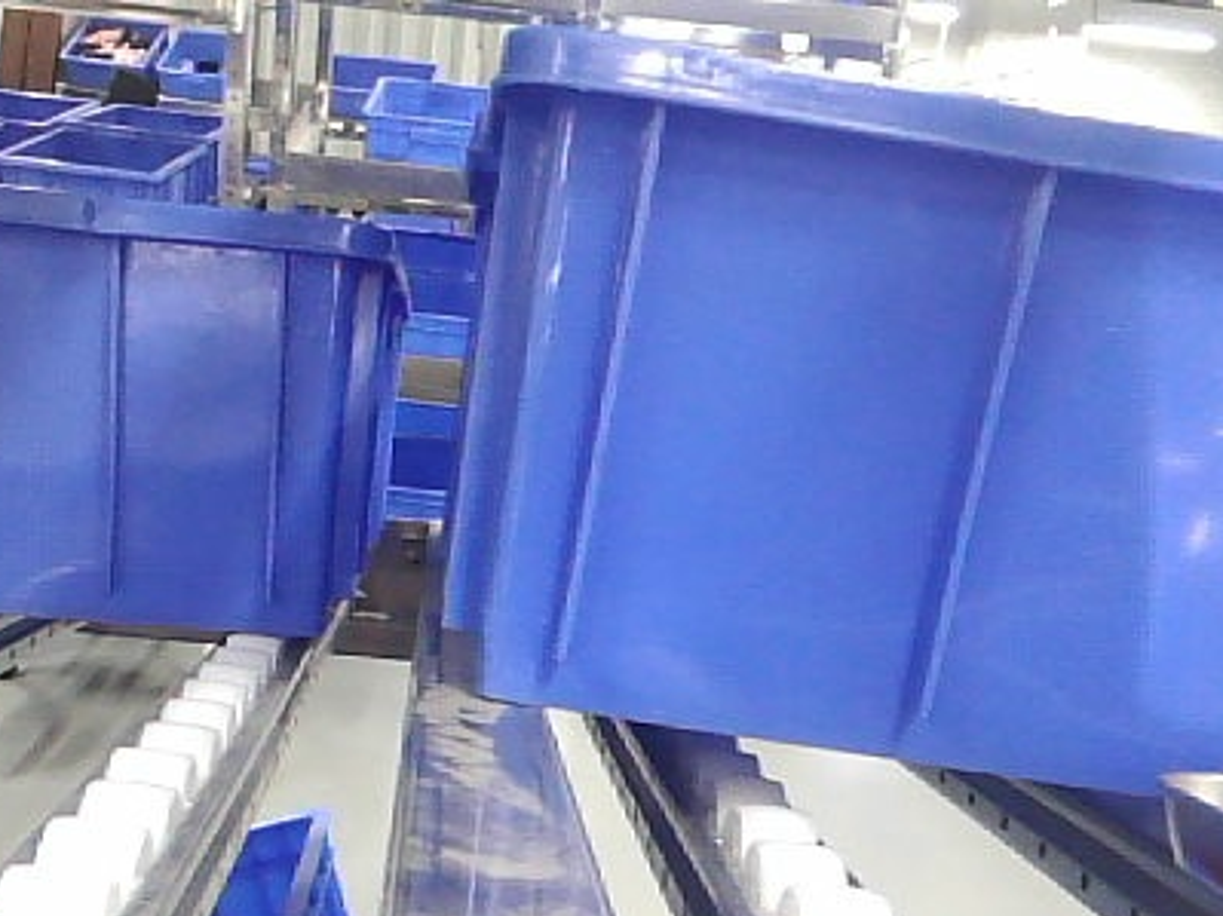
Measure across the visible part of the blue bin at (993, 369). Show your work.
True span ≈ 17.8 cm
Edge pixels: (936, 761), (1031, 112)
Span in pixels = √((1031 − 936)² + (761 − 112)²) = 656 px
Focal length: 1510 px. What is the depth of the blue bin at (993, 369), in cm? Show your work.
Depth = focal length × true span / span in pixels = 1510 × 17.8 / 656 = 41.0 cm
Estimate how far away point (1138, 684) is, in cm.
44.3
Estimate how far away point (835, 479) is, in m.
0.419
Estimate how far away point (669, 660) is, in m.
0.432
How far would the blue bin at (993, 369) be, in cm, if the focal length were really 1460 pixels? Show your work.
Depth = focal length × true span / span in pixels = 1460 × 17.8 / 656 = 39.6 cm
